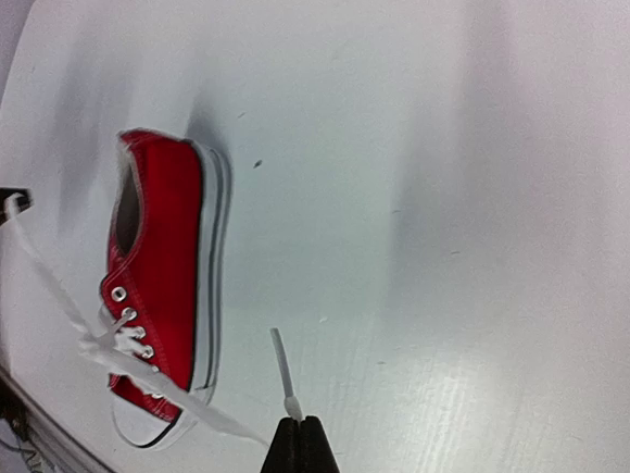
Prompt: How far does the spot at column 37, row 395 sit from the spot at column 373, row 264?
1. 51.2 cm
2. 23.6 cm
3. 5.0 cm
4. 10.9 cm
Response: 1

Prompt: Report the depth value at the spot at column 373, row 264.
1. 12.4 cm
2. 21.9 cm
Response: 2

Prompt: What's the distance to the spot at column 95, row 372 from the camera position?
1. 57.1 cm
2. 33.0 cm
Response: 2

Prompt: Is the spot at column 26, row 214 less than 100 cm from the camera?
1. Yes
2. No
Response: 1

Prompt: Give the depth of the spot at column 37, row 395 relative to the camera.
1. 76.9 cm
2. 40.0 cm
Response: 2

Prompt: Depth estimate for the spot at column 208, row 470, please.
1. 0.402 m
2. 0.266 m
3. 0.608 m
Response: 2

